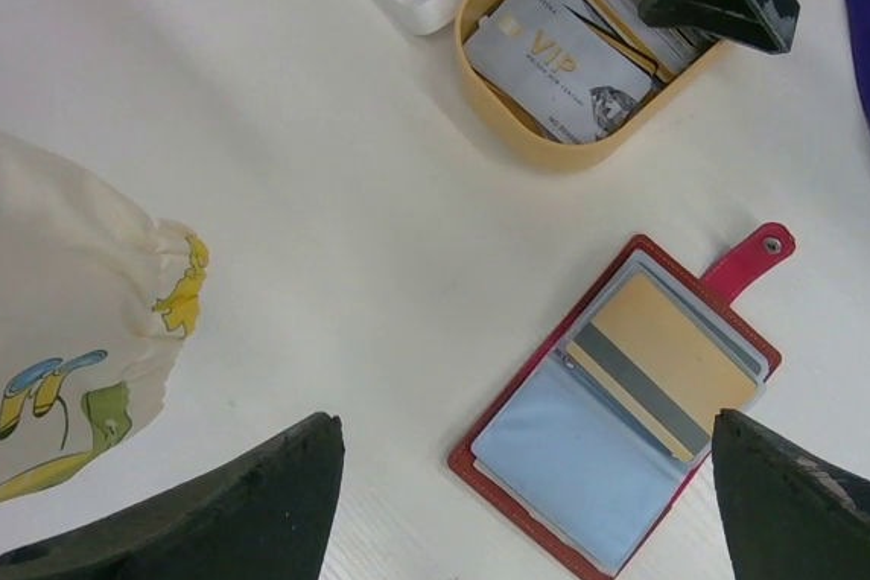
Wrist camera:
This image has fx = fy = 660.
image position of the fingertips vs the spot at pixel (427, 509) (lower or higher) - Higher.
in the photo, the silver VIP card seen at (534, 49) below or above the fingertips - Above.
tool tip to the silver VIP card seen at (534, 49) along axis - 242 millimetres.
